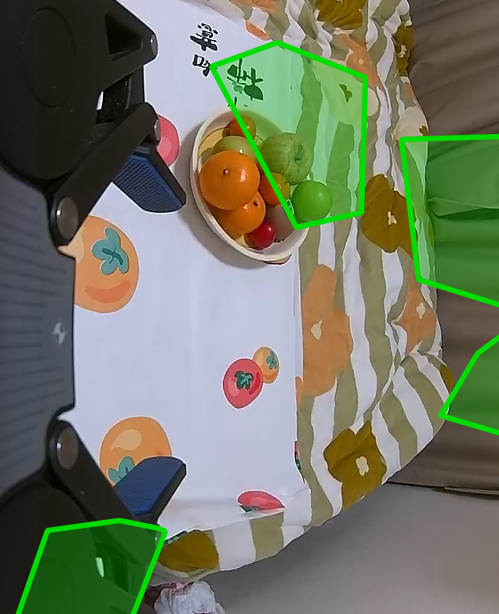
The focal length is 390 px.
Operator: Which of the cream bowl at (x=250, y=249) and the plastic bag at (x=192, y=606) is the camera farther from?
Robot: The plastic bag
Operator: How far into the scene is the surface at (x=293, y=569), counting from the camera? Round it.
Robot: 89 cm
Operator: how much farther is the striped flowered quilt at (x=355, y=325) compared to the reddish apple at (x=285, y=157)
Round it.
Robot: 47 cm
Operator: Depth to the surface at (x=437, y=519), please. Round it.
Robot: 105 cm
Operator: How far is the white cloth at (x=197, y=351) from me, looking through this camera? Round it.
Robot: 43 cm
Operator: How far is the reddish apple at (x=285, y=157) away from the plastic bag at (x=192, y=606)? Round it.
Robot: 87 cm
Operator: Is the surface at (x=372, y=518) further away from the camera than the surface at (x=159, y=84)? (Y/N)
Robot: Y
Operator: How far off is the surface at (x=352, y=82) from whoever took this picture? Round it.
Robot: 103 cm
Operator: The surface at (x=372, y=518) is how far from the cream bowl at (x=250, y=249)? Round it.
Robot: 110 cm
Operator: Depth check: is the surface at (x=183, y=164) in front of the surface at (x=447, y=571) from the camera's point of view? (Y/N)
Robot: Y
